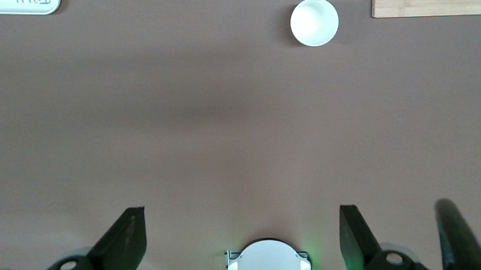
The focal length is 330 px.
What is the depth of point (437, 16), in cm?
59.9
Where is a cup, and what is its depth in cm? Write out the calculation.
Pixel: (314, 19)
Opposite edges: (290, 22), (338, 22)
Span in the image = 338 - 290 = 48 px
Real span: about 7.7 cm
Depth = focal length * real span / span in the image = 330 * 7.7 / 48 = 52.9 cm
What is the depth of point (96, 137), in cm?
67.2
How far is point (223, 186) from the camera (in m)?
0.700
